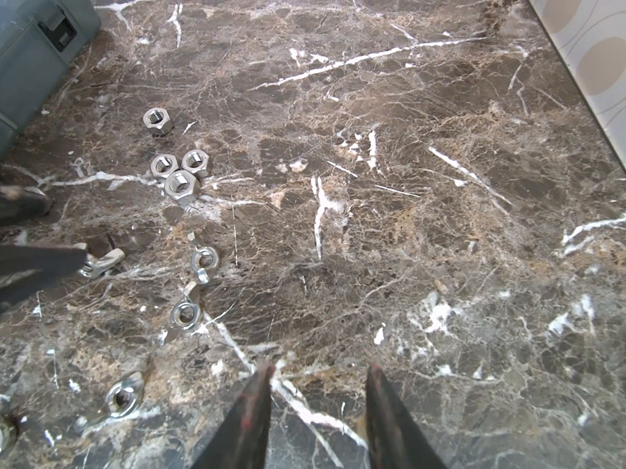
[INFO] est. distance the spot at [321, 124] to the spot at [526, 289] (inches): 8.5
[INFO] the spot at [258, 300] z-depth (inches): 7.7
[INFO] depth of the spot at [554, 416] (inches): 6.8
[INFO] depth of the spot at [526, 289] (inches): 7.9
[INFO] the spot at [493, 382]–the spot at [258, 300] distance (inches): 6.8
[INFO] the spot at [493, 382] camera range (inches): 7.1
